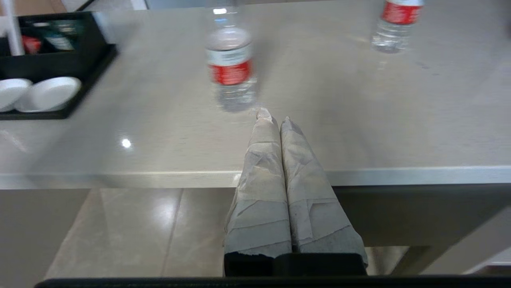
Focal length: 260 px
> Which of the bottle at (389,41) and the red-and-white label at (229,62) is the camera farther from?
bottle
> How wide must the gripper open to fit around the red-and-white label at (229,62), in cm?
5.9
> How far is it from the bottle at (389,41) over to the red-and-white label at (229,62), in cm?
35.9
